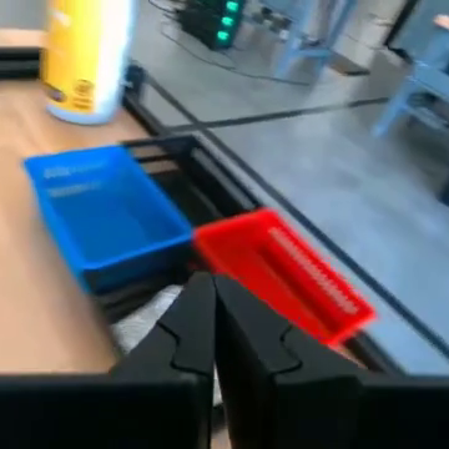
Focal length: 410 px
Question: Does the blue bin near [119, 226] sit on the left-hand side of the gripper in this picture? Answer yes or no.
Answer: Yes

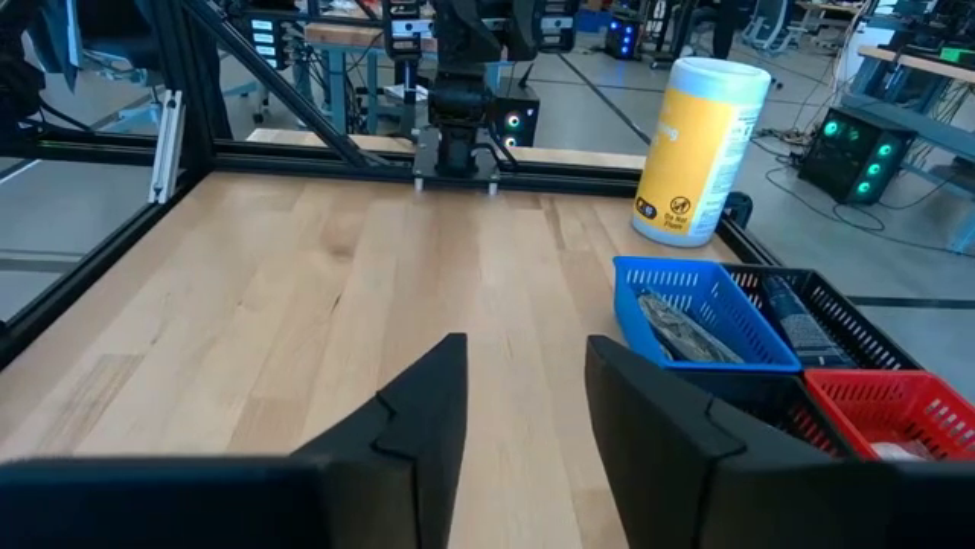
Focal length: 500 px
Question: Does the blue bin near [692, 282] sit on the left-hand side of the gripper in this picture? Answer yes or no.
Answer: No

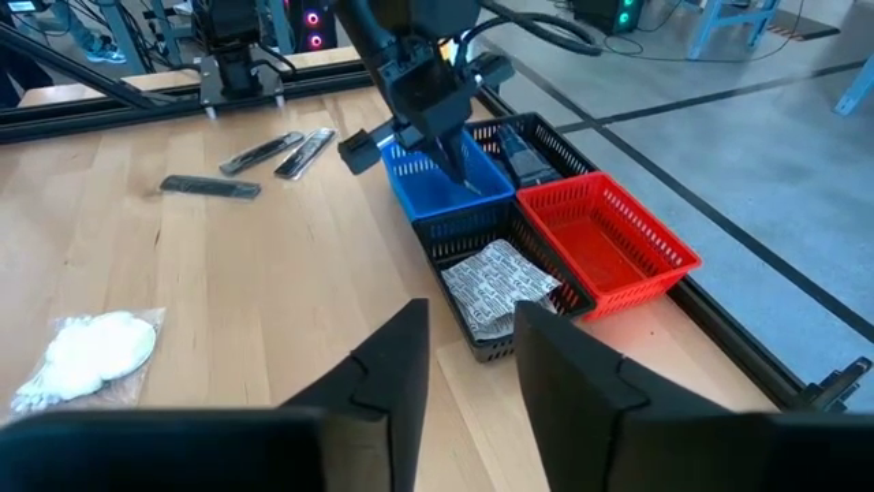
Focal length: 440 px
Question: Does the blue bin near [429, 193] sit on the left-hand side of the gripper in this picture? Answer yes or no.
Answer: Yes

